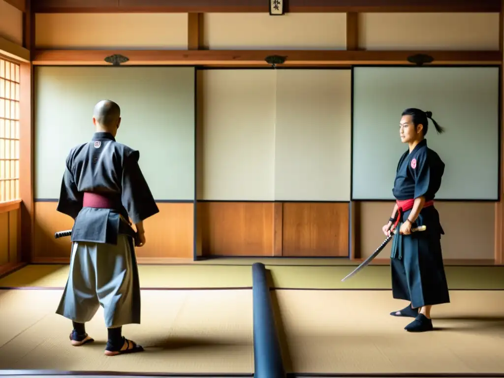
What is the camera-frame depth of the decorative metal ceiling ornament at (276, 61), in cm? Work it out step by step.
Edge pixels: (264, 59), (286, 59)
True span across the line of sight: about 21.3 cm
Span in the image = 286 - 264 = 22 px
Focal length: about 520 px
Distance = focal length * true span / span in the image = 520 * 21.3 / 22 = 503.5 cm
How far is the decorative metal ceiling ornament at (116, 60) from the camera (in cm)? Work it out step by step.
Edge pixels: (104, 59), (129, 59)
True span across the line of sight: about 24.4 cm
Span in the image = 129 - 104 = 25 px
Distance = focal length * true span / span in the image = 520 * 24.4 / 25 = 507.5 cm
